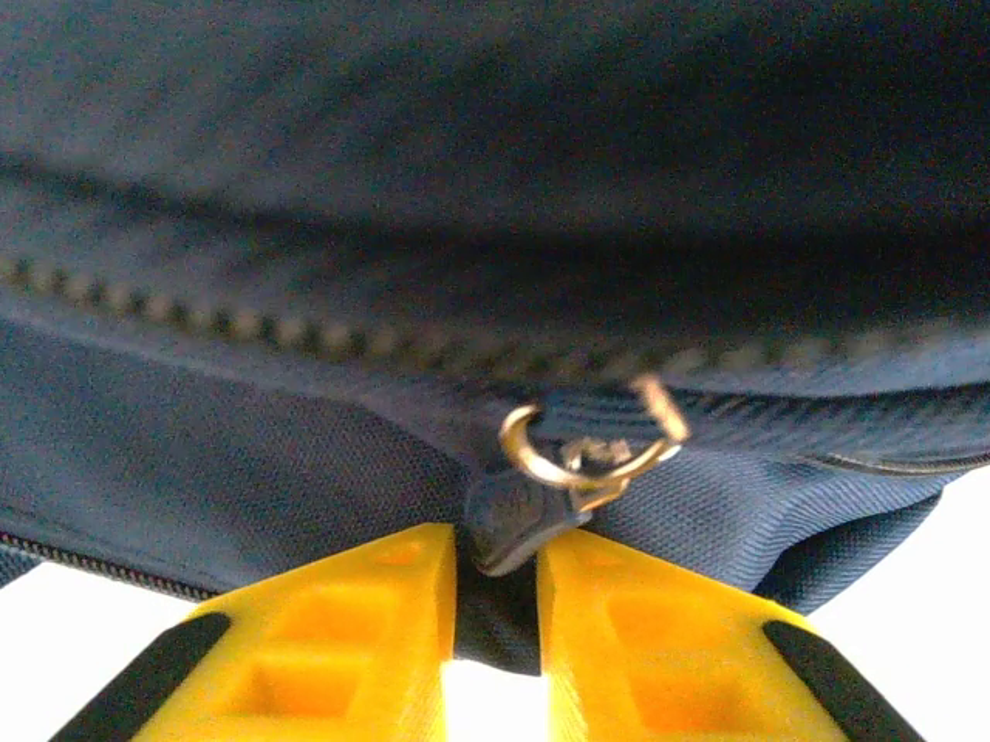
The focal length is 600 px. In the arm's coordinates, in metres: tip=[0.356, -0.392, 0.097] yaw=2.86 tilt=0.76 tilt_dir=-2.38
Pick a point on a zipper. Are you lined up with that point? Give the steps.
Zipper: at (64, 557)
Spot straight below the gripper: (498, 557)
Gap right in the picture ≈ -0.066 m
Gap up in the picture ≈ -0.005 m
Picture right, in the arm's axes = (cos(yaw), sin(yaw)) = (cos(2.86), sin(2.86)) = (-0.961, 0.278)
Picture up, in the arm's axes = (-sin(yaw), cos(yaw)) = (-0.278, -0.961)
Move = gap right × picture right + gap up × picture up = -0.066 × (-0.961, 0.278) + (-0.005) × (-0.278, -0.961) = (0.065, -0.014) m
New position = tip + move = (0.356, -0.392) + (0.065, -0.014) = (0.421, -0.406) m
Distance to move = √(0.065² + (-0.014)²) = 0.066 m
Lined up (within 0.02 m)? 0.066 ≥ 0.02, so no
